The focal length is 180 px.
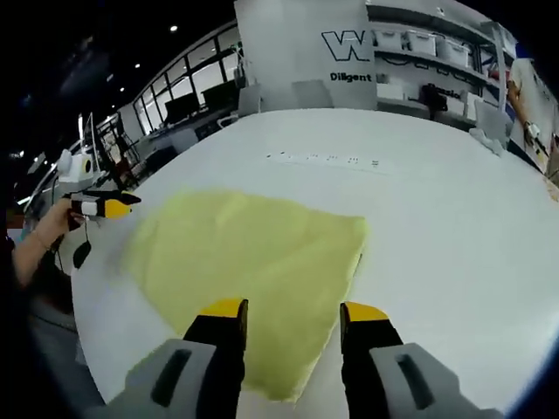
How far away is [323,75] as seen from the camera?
71.91 inches

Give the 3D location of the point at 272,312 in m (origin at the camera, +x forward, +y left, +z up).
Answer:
(0.145, 0.015, -0.081)

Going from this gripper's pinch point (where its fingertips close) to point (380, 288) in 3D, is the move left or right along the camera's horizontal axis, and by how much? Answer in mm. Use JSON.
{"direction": "right", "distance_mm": 73}

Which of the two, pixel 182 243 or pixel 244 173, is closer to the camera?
pixel 182 243

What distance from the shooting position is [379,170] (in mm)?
291

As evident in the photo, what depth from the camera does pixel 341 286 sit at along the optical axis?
149 millimetres

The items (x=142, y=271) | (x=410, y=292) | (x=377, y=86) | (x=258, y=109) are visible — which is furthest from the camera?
(x=258, y=109)

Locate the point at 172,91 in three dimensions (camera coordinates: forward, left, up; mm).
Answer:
(3170, 3031, 3303)

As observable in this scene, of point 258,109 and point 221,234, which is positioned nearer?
point 221,234

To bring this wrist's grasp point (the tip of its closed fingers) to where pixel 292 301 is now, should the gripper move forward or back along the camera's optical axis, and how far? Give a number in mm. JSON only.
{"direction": "forward", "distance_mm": 21}

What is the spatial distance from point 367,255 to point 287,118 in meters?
0.70

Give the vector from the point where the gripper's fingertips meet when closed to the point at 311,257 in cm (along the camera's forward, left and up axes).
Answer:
(5.1, -1.0, 1.7)

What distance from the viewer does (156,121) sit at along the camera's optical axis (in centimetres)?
399.8

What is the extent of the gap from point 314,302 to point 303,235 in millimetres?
80

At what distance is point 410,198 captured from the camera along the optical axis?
228 mm

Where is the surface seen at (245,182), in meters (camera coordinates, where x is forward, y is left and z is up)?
(0.330, 0.081, 0.068)

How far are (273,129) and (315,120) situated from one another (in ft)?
0.51

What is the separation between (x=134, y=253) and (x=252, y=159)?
321 mm

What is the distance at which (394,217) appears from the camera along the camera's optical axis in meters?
0.21

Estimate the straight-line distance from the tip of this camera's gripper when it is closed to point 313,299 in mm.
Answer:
25

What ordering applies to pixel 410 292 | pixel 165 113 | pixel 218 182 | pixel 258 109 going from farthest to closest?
pixel 165 113 → pixel 258 109 → pixel 218 182 → pixel 410 292

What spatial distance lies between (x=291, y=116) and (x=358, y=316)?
0.80 m

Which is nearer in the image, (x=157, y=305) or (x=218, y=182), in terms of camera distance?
(x=157, y=305)

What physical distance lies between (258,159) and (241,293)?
1.035 ft

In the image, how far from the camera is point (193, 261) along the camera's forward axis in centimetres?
20.3

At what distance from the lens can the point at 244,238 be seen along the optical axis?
21.8cm

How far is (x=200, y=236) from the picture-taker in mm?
233
